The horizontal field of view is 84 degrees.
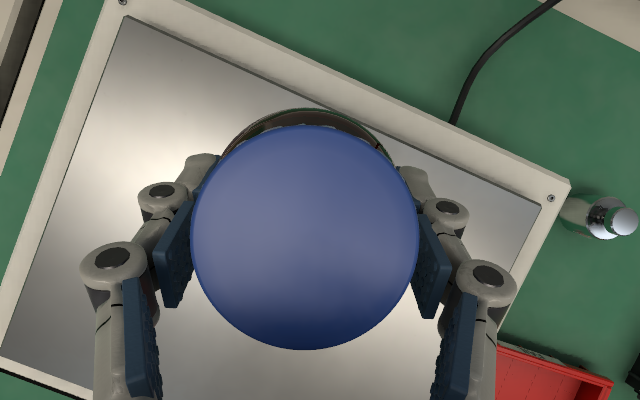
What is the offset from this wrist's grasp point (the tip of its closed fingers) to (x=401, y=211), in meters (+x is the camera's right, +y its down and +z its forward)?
(0.022, 0.002, -0.068)

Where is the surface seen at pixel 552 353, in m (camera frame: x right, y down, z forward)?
(0.272, 0.180, 0.418)

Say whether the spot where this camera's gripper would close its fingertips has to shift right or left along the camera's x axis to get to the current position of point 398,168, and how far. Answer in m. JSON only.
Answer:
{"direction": "right", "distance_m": 0.037}

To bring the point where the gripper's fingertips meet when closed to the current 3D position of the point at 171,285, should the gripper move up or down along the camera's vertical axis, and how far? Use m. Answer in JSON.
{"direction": "down", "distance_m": 0.024}

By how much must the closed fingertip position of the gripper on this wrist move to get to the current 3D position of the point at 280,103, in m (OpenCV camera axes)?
(-0.022, -0.066, 0.104)

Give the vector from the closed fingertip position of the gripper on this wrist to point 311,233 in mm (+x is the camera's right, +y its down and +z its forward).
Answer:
(3, 6, -68)

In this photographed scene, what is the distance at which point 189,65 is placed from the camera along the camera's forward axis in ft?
0.786

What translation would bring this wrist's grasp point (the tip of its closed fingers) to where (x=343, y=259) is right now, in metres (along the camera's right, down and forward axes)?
(0.010, 0.012, -0.067)

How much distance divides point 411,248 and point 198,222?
0.043 meters

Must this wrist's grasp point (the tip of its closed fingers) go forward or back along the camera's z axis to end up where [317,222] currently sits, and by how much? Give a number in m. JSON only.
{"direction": "back", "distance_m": 0.068}

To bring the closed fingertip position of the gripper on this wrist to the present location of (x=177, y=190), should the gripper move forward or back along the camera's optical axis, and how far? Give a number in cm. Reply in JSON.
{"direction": "back", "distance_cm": 2.2}

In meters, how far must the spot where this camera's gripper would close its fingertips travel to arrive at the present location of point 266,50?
0.166

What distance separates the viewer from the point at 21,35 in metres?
0.378

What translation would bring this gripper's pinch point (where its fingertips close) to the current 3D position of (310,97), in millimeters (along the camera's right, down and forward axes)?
(-2, -76, 125)

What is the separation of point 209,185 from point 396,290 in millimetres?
44

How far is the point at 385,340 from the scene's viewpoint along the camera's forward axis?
265 mm

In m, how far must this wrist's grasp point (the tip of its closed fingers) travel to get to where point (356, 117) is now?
0.146

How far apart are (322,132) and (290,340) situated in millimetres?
43

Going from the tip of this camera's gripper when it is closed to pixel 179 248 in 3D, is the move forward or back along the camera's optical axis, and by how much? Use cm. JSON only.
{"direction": "back", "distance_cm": 3.8}

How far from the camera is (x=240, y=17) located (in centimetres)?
36.6
